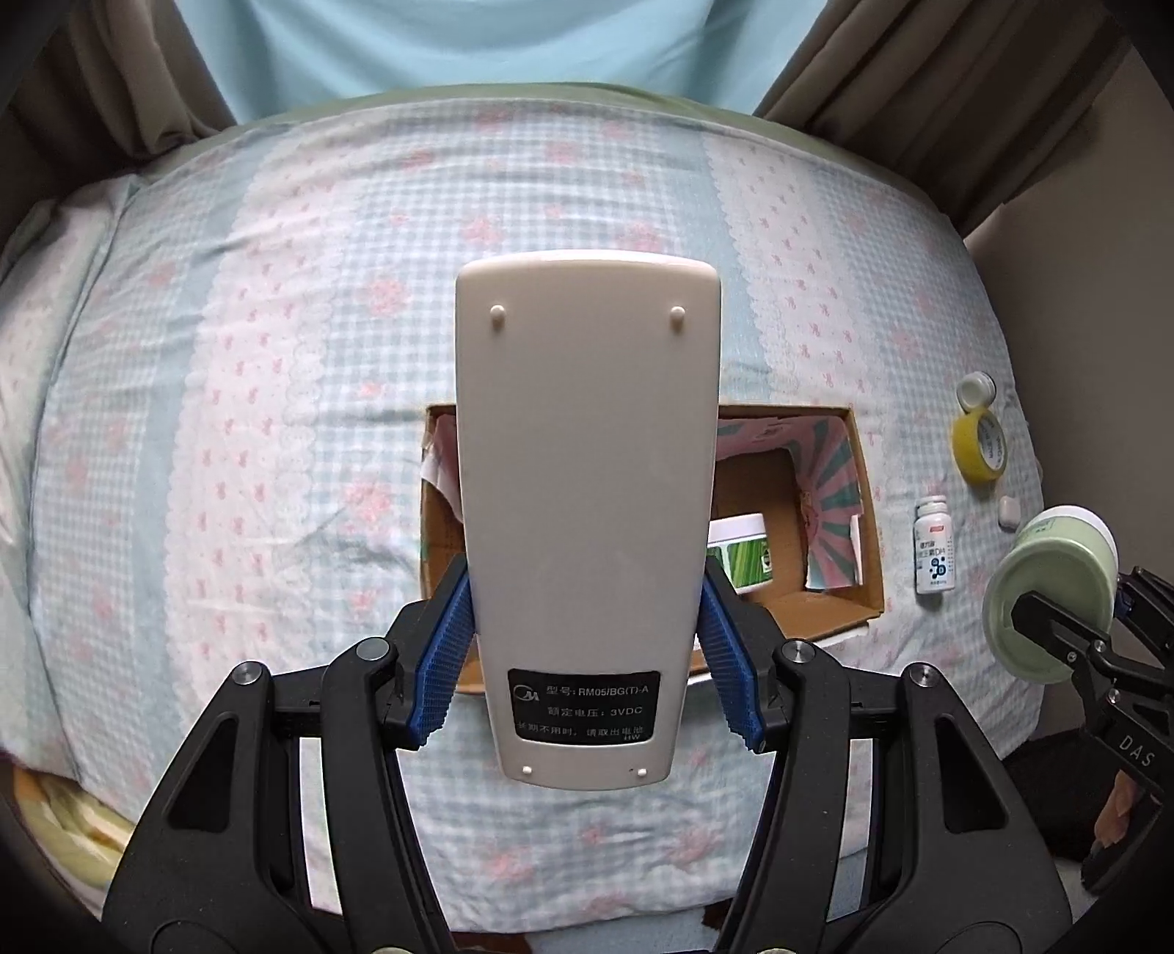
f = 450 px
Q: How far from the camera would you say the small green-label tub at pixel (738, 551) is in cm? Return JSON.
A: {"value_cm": 31.1}
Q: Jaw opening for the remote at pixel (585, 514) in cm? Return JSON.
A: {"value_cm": 5.4}
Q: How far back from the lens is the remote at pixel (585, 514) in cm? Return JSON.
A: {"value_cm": 9.6}
